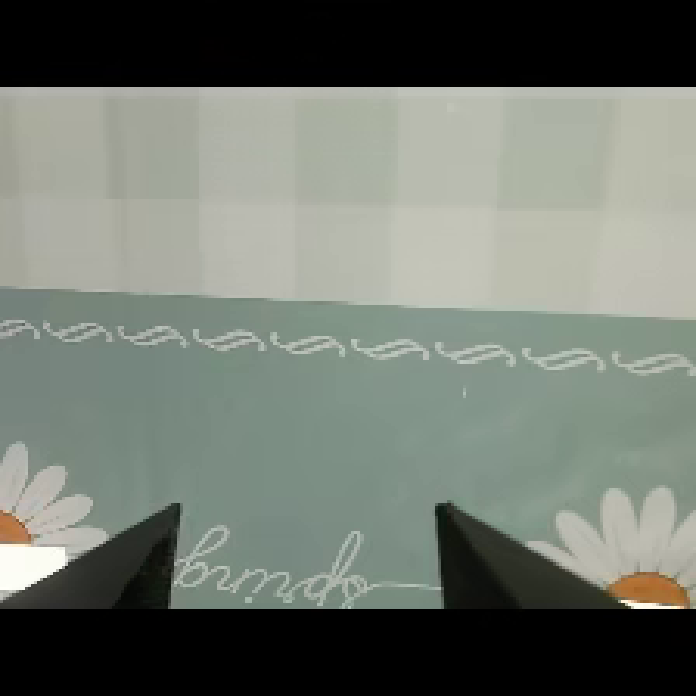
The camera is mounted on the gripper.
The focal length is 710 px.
The point at (69,302) lies at roughly 0.334 meters from the camera.
Looking through the camera, the point at (94,411) is about 0.349 meters away.
As the crow flies, the point at (666,417) to the point at (647,377) is 0.020 meters.
From the lens, the point at (666,417) is about 0.308 meters away.
The estimated depth of the point at (138,361) from the camera is 0.338 meters.
